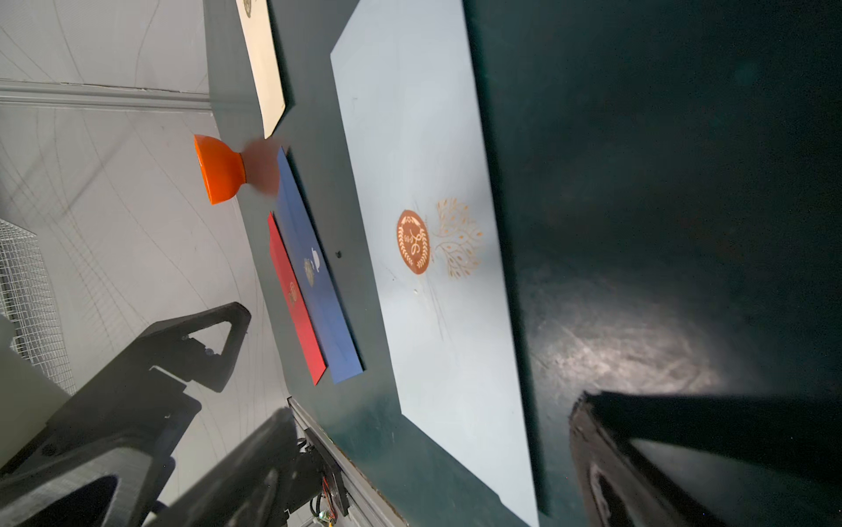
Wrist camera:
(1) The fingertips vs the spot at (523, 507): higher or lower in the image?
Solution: higher
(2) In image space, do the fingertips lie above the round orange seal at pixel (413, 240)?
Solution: no
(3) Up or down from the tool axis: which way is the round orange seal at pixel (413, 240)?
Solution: up
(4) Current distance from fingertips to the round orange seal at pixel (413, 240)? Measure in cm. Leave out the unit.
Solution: 8.2
